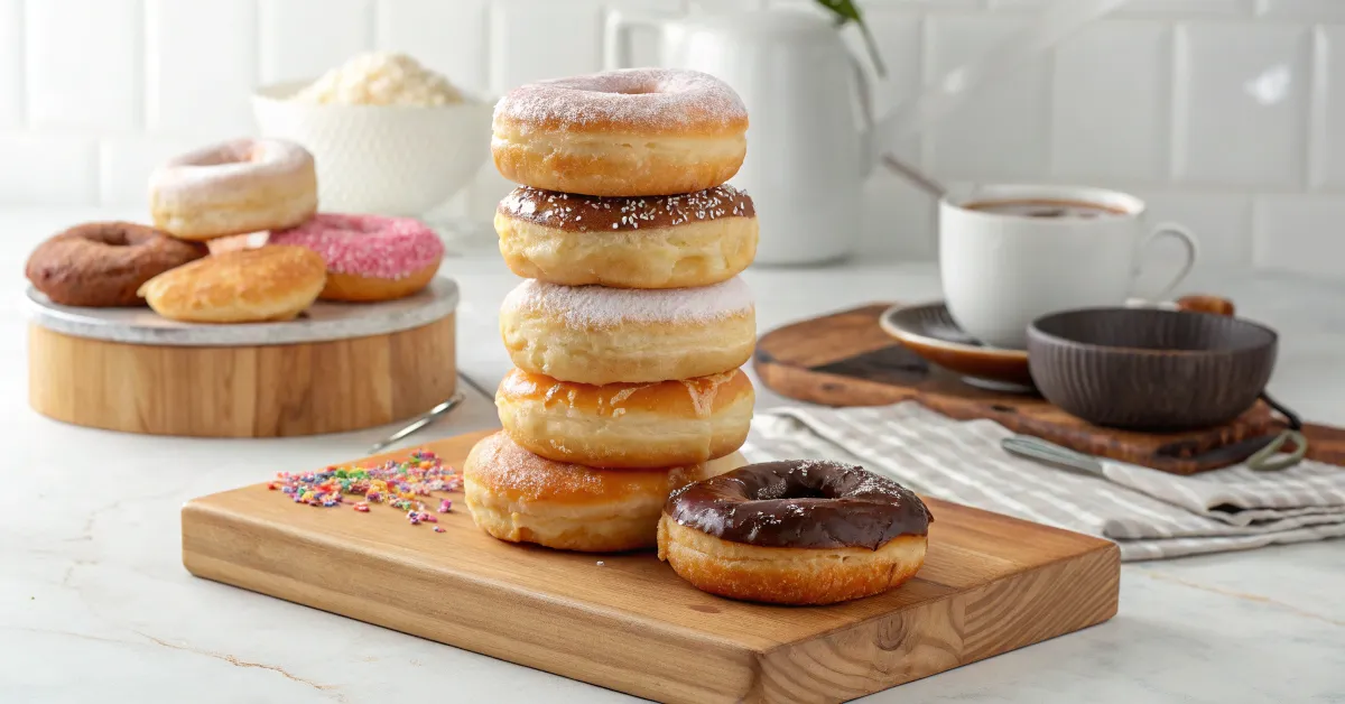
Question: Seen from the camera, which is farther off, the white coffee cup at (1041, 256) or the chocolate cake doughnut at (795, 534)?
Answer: The white coffee cup is further.

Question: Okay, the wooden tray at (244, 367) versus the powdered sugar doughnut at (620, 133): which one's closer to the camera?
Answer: I'd say the powdered sugar doughnut.

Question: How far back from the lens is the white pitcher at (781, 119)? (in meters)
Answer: That's 1.42 m.

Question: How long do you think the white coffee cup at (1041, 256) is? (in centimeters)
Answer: 11 cm end to end.

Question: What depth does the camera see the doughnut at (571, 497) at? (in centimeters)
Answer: 83 cm or so.

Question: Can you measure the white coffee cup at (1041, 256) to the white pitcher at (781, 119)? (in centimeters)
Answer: Roughly 32 cm in a straight line.

